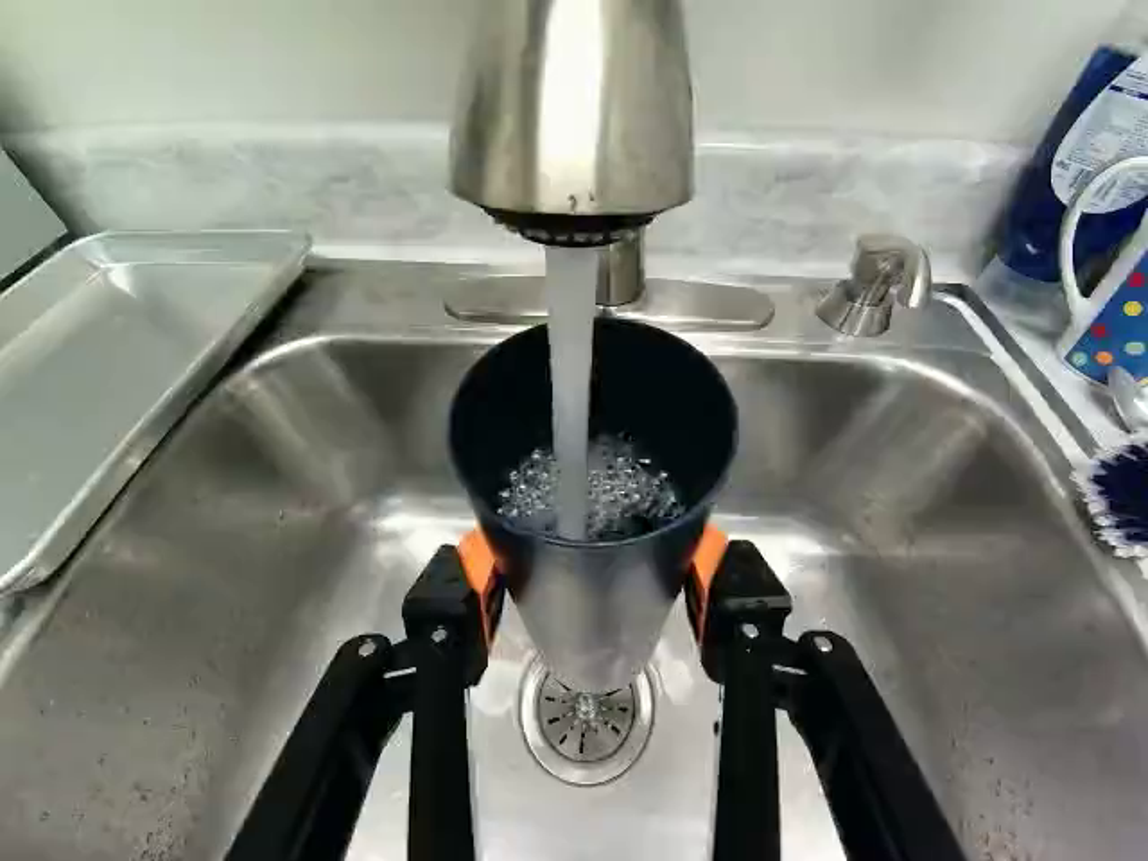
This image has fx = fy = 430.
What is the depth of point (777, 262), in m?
0.383
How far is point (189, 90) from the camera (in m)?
0.331
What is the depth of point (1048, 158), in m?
0.296
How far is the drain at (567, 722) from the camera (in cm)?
35.1
